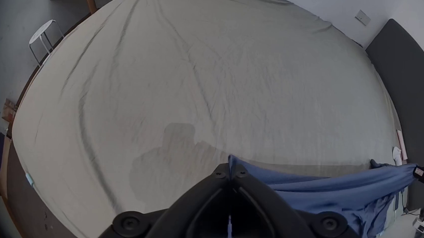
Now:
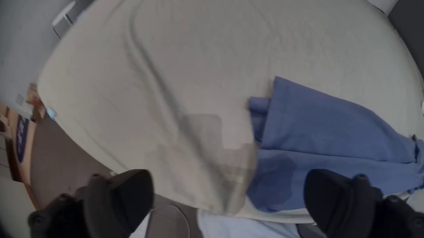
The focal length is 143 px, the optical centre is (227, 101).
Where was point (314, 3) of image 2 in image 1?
[279, 62]
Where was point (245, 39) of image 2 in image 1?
[178, 140]
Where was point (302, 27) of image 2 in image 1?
[251, 110]
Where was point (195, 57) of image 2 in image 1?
[128, 161]
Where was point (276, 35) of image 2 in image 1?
[214, 130]
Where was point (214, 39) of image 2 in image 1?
[146, 139]
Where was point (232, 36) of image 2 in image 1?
[165, 134]
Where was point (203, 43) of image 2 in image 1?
[136, 143]
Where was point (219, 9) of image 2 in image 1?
[159, 86]
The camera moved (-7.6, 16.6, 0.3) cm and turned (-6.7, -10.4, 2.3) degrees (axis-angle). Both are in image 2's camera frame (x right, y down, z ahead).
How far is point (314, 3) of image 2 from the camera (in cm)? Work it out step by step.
In image 1: (279, 62)
Lens distortion: too large to triangulate
Depth by eye ~ 36.9 cm
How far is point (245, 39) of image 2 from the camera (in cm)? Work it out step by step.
In image 1: (178, 140)
Lens distortion: too large to triangulate
Depth by eye ~ 26.4 cm
